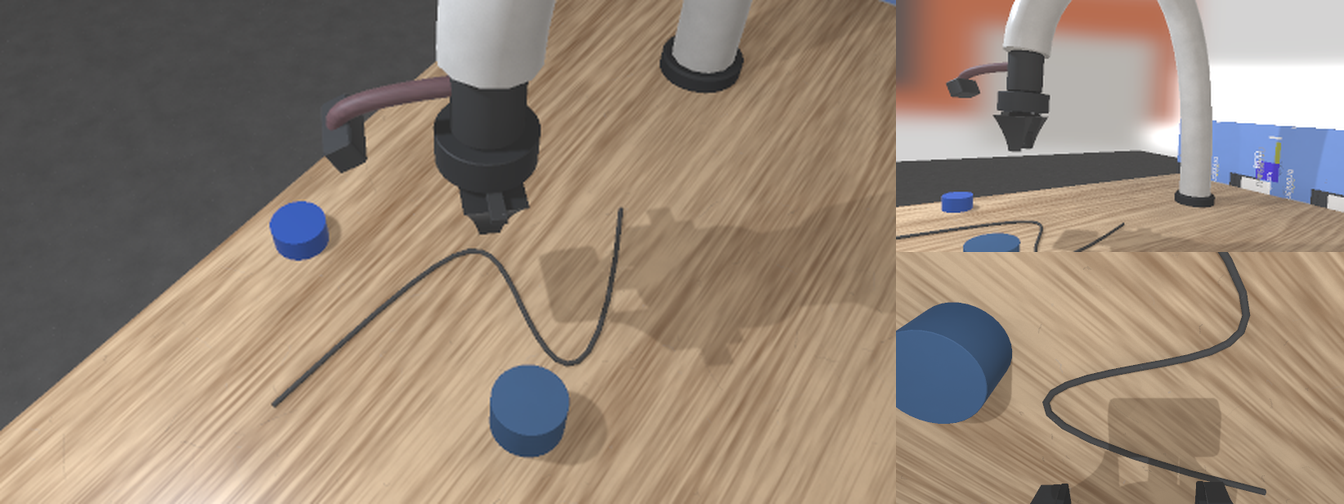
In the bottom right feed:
The horizontal offset in the image from the tool tip to the cylinder is 4.0 in to the left.
Only counting the approach direction, the cylinder is forward of the fingertip plane by 3.7 in.
